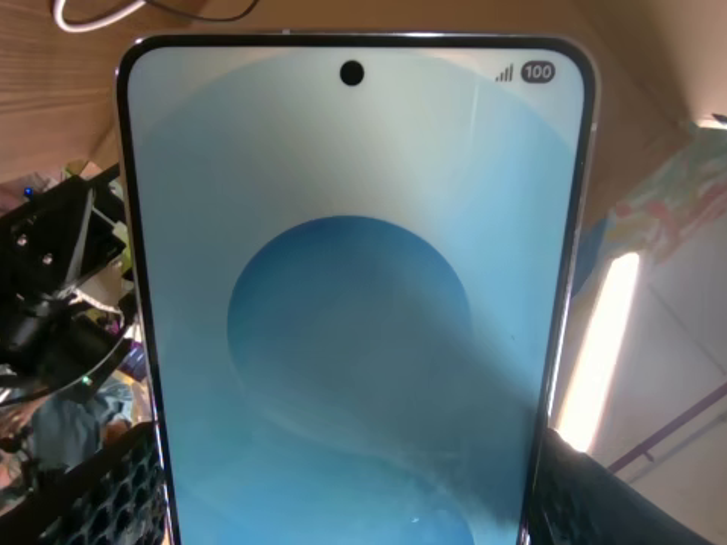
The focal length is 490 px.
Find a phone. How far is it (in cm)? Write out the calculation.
Location: (354, 166)
Edge pixels: (138, 290), (566, 290)
Span in pixels = 566 - 138 = 428 px
Actual span ~ 7.2 cm
Distance = focal length * actual span / span in pixels = 490 * 7.2 / 428 = 8.2 cm
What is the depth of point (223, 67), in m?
0.073
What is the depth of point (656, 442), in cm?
286.4
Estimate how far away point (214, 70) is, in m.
0.073
